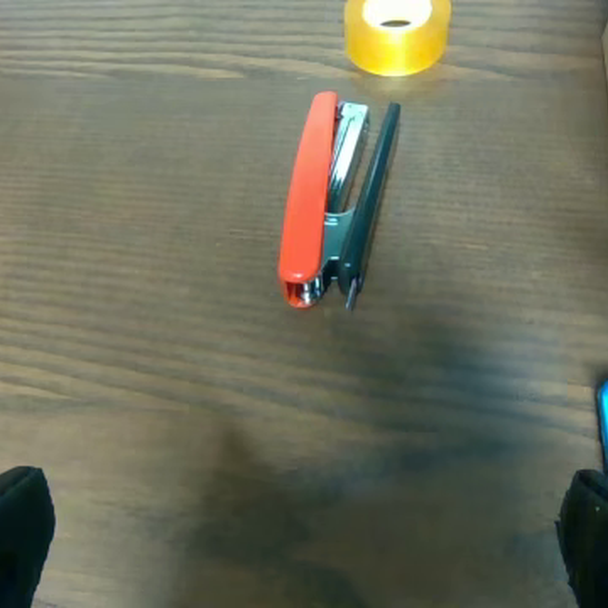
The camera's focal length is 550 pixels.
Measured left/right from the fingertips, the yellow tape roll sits 0.045 metres to the right.
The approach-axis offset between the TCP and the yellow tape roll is 0.217 metres.
